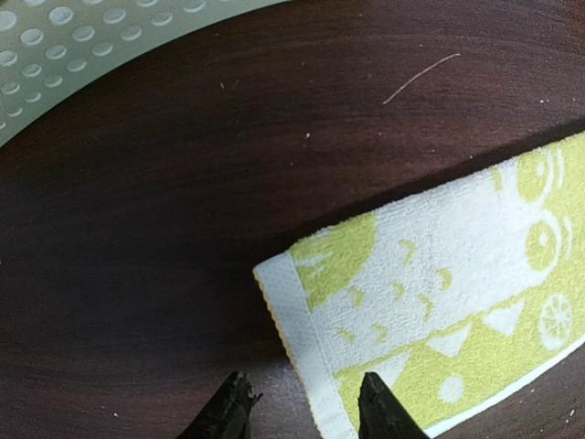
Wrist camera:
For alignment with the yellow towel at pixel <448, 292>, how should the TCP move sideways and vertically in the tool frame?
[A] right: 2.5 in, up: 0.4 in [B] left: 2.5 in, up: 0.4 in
[A] right: 2.5 in, up: 0.4 in
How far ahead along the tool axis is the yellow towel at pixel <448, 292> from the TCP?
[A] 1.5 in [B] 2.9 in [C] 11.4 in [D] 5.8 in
[A] 1.5 in
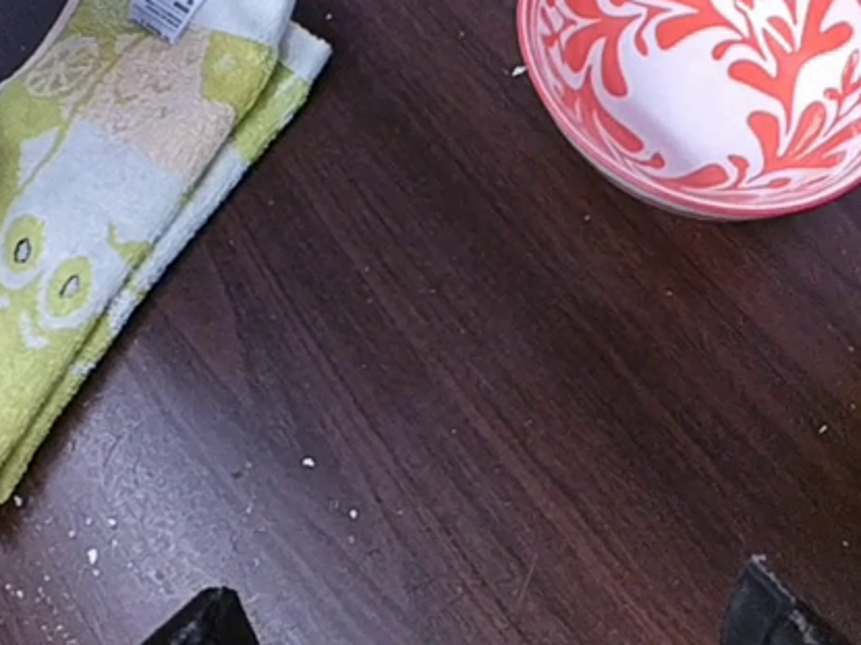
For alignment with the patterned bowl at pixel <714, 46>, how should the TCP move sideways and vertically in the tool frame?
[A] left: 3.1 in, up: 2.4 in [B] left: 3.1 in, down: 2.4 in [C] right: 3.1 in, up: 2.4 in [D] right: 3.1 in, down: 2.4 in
[C] right: 3.1 in, up: 2.4 in
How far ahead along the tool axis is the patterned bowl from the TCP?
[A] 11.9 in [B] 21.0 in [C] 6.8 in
[C] 6.8 in
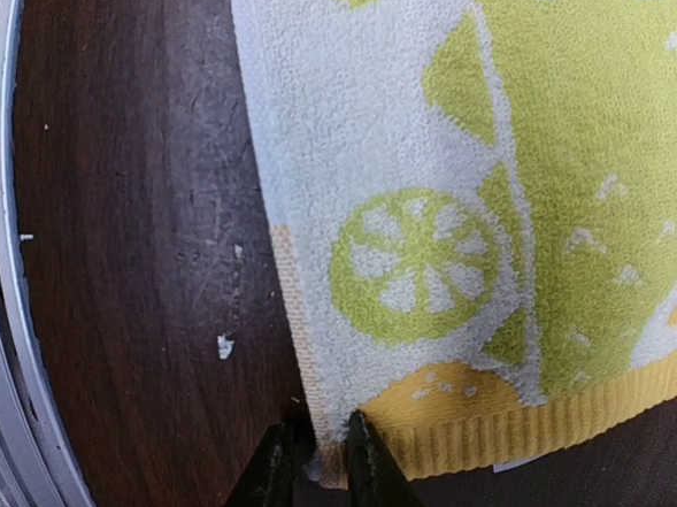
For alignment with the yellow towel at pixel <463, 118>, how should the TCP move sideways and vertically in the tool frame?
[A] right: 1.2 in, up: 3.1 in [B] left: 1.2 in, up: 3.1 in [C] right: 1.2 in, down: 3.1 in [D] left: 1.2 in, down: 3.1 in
[A] right: 1.2 in, up: 3.1 in
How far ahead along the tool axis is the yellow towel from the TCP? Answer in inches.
0.7 in
